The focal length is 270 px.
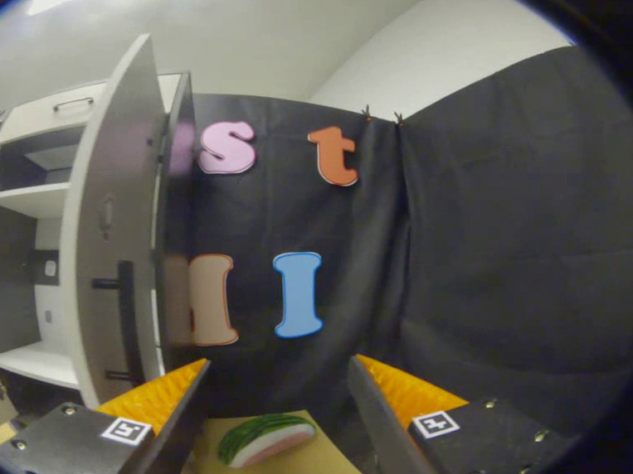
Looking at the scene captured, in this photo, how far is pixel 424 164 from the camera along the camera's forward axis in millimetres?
974

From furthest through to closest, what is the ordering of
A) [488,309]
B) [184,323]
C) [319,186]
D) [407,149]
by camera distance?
1. [407,149]
2. [319,186]
3. [488,309]
4. [184,323]

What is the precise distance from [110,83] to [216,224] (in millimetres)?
641

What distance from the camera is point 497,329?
0.62m

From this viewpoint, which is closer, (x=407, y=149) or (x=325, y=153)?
(x=325, y=153)

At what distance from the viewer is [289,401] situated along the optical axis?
0.80 m

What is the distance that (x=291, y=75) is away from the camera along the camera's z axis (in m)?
1.94

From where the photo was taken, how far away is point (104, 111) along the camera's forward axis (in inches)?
6.40

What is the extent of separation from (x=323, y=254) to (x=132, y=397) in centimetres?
82.9

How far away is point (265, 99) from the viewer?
0.93m

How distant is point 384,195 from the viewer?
1.00 metres

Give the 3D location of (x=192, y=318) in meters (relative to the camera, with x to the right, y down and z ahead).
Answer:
(-0.371, 0.283, 0.709)

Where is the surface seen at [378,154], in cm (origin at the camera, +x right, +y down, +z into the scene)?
(26.7, -38.7, 103.9)

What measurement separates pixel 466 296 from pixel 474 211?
1.009 feet

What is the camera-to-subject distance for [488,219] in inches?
28.24

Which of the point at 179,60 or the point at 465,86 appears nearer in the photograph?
the point at 465,86

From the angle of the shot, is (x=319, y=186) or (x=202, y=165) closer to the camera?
(x=202, y=165)

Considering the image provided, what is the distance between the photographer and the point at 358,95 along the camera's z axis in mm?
1538

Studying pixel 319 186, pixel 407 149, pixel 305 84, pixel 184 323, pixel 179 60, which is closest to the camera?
pixel 184 323

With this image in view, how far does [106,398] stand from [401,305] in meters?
0.98

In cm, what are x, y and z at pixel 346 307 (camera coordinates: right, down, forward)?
(11.0, 27.7, 90.1)

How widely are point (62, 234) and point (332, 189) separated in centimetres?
86.7

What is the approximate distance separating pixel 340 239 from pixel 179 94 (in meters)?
0.71
